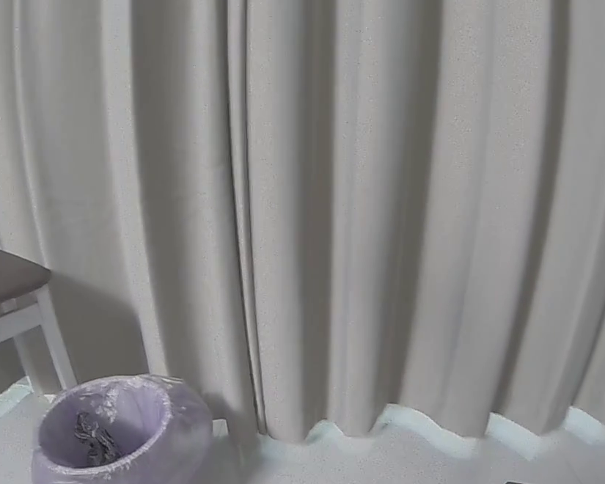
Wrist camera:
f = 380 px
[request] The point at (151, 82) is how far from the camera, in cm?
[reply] 58.7 centimetres
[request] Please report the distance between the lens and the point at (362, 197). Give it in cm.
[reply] 61.8 centimetres
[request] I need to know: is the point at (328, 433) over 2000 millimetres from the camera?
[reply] no
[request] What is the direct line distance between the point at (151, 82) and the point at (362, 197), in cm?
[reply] 39.2 centimetres
